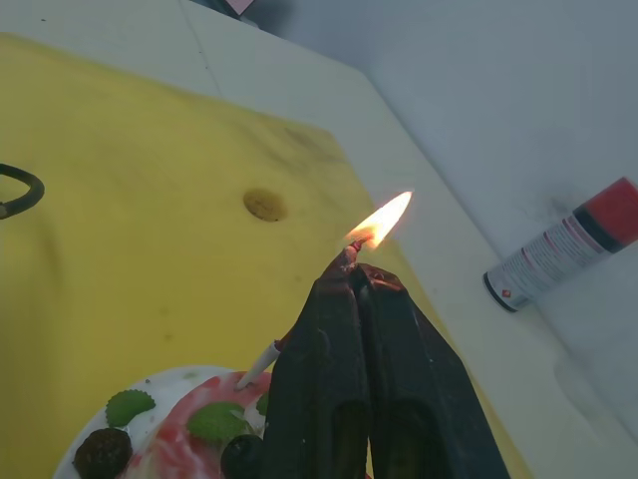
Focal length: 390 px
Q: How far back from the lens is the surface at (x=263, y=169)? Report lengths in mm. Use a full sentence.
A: The scene depth at the surface at (x=263, y=169) is 364 mm.
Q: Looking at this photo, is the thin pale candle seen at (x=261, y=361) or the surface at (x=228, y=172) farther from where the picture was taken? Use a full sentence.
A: Of the pair the thin pale candle seen at (x=261, y=361) and the surface at (x=228, y=172), the one farther out is the surface at (x=228, y=172).
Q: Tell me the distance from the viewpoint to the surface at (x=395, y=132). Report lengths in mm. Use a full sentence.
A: The surface at (x=395, y=132) sits 673 mm from the camera.
